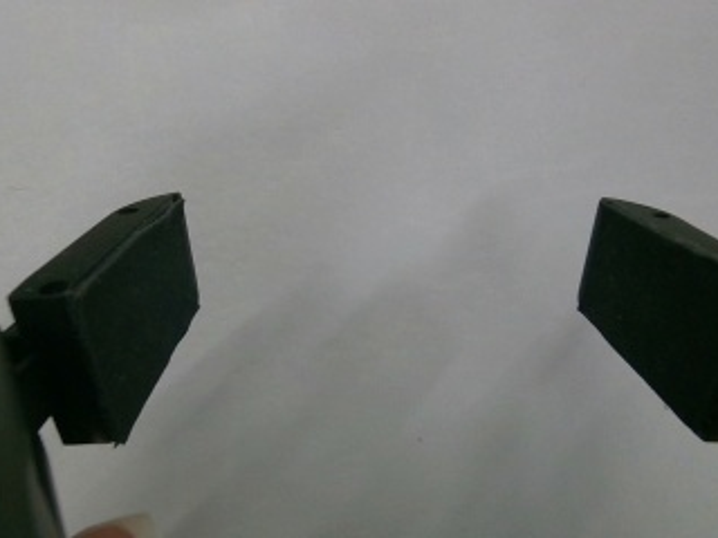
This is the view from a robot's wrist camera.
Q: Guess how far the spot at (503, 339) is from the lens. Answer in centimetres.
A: 12 cm
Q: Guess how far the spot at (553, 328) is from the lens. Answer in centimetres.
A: 13 cm
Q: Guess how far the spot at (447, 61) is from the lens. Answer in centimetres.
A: 16 cm
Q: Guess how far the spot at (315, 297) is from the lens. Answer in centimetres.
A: 13 cm
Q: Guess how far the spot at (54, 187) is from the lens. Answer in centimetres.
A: 14 cm
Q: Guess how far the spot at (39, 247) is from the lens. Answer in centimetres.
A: 13 cm
